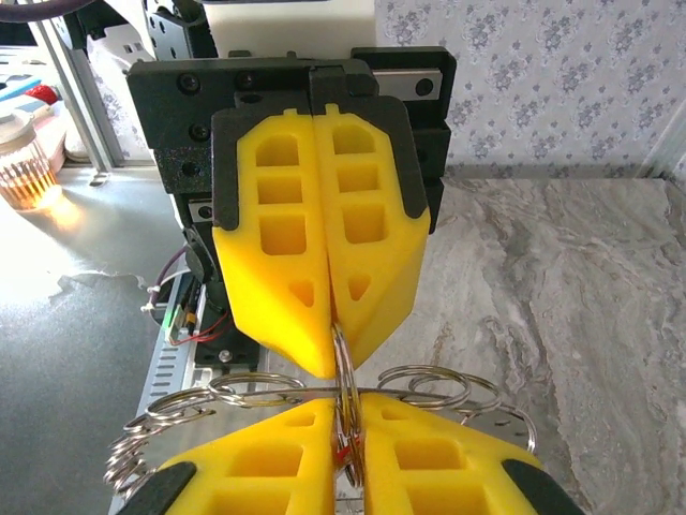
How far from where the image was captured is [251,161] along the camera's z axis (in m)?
0.103

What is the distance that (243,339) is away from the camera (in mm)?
486

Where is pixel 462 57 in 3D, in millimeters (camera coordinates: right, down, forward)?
(183, -311, 645)

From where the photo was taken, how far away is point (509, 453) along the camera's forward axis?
66mm

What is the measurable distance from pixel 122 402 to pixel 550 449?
17.34 inches

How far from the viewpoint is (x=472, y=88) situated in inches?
26.88

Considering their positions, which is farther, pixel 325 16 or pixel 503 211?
pixel 503 211

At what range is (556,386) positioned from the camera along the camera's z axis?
46.6 cm

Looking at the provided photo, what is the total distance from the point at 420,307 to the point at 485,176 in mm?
400

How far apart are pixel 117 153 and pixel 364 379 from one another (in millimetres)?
578

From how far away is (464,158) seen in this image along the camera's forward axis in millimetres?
782

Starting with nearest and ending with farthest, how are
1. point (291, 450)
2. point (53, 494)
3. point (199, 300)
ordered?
point (291, 450) → point (53, 494) → point (199, 300)

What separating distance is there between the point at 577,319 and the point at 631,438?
151 mm

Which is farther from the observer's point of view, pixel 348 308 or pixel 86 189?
pixel 86 189

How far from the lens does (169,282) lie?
551 millimetres

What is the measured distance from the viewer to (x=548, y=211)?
0.687 metres

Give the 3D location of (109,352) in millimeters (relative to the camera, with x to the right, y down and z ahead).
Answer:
(-266, 107, 472)

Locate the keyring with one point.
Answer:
(248,395)
